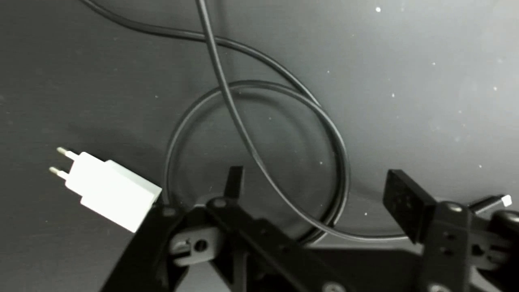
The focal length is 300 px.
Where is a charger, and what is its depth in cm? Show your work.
Pixel: (115, 190)
Edge pixels: (88, 208), (114, 161)
Size in pixels = √((114 − 88)² + (208 − 161)²) = 54 px
True size ≈ 4.4 cm
Depth = focal length × true size ÷ size in pixels = 300 × 4.4 ÷ 54 = 24.4 cm
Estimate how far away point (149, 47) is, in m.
0.224
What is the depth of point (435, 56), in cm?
21.3
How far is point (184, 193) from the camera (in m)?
0.252
